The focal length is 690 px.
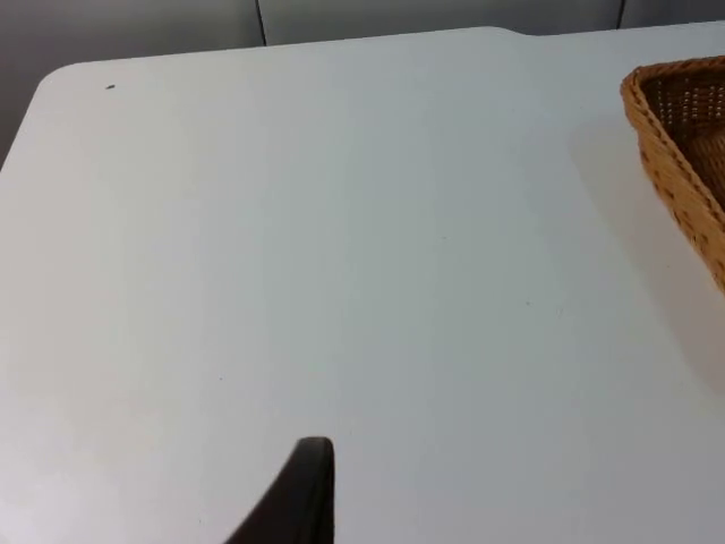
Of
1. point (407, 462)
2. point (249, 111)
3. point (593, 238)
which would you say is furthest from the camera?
point (249, 111)

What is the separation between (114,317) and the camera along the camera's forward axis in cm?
49.1

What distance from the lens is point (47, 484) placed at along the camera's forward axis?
0.41 m

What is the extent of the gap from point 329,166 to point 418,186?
0.268 ft

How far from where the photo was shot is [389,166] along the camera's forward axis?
0.59 meters

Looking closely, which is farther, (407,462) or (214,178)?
(214,178)

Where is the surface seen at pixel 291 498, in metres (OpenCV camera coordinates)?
(-0.010, 0.028, 0.091)

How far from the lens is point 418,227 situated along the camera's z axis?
1.772 feet

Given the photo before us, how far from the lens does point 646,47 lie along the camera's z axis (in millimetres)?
683

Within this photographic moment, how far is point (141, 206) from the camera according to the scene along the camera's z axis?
57.4 cm

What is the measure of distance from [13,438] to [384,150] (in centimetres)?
36.0

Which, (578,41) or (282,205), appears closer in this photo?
(282,205)

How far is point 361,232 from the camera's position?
539 millimetres

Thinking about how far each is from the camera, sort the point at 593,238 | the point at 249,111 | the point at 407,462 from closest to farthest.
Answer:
the point at 407,462 → the point at 593,238 → the point at 249,111

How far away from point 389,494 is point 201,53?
52.9 cm

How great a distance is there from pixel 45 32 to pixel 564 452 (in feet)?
2.35

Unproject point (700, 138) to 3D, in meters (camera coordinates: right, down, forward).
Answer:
(0.275, -0.120, 0.579)

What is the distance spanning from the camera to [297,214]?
557 millimetres

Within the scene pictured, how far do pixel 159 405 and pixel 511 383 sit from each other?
0.22 metres

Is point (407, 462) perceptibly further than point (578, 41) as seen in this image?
No

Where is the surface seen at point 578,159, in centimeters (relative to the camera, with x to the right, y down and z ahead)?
(17.6, -10.5, 58.2)

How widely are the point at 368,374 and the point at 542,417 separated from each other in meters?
0.11

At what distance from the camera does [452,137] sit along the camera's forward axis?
613 mm
